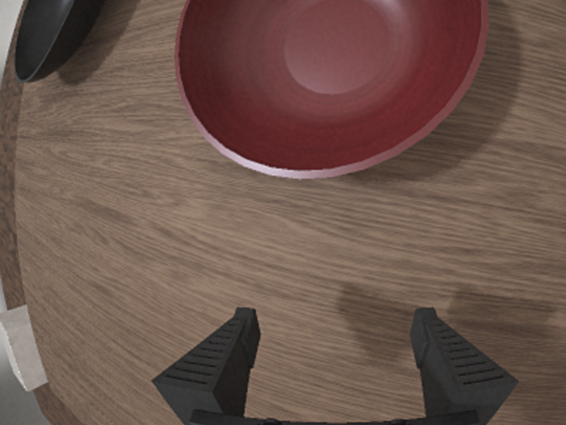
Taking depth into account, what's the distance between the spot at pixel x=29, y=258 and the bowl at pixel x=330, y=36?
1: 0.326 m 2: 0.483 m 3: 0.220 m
2
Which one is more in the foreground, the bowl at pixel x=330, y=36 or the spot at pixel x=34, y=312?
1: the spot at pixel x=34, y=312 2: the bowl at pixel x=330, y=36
2
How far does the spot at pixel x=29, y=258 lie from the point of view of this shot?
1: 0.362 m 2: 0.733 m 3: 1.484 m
1
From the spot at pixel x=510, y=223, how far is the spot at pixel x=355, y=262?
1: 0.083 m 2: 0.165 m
1
